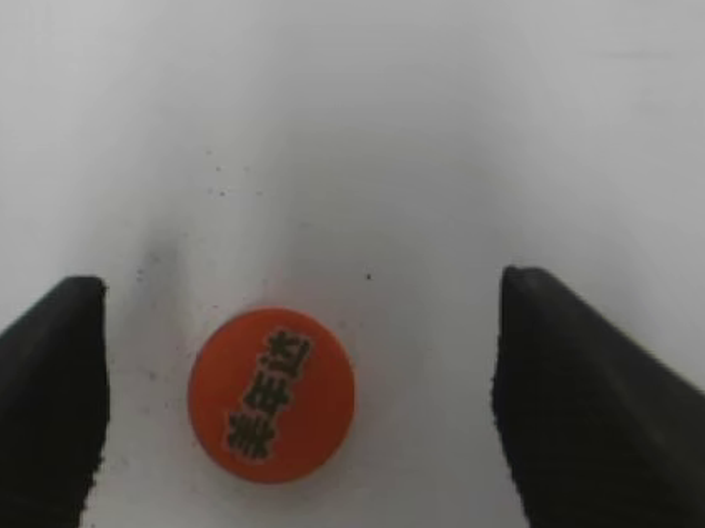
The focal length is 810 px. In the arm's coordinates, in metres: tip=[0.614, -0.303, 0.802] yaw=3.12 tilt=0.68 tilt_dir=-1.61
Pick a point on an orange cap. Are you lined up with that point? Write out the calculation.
Orange cap: pixel (273, 392)
Where the gripper would land, going straight down: (301, 345)
Offset right in the image ≈ -0.005 m
Offset up in the image ≈ -0.008 m
Image right, in the arm's axes = (cos(yaw), sin(yaw)) = (cos(3.12), sin(3.12)) = (-1.000, 0.022)
Image up, in the arm's axes = (-sin(yaw), cos(yaw)) = (-0.022, -1.000)
Move = offset right · image right + offset up · image up = -0.005 · (-1.000, 0.022) + (-0.008) · (-0.022, -1.000) = (0.005, 0.008) m
Target = tip + move = (0.614, -0.303) + (0.005, 0.008) = (0.619, -0.295) m
Length of the move = √(0.005² + 0.008²) = 0.009 m
Lined up (within 0.02 m)? 0.009 < 0.02, so yes
